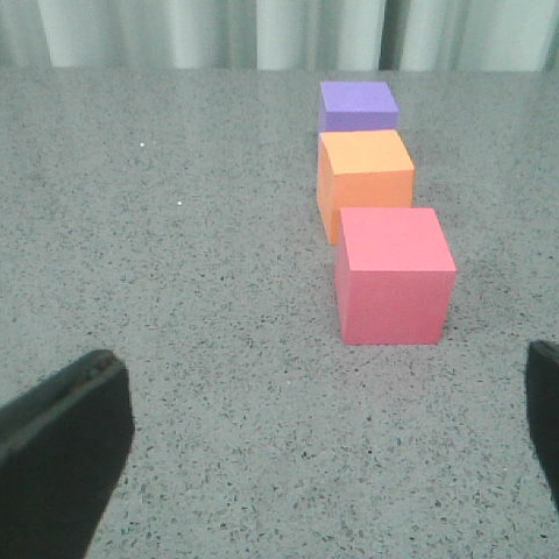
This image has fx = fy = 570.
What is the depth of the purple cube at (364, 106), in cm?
48.0
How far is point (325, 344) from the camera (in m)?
0.349
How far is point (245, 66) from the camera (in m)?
0.702
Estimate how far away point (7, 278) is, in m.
0.380
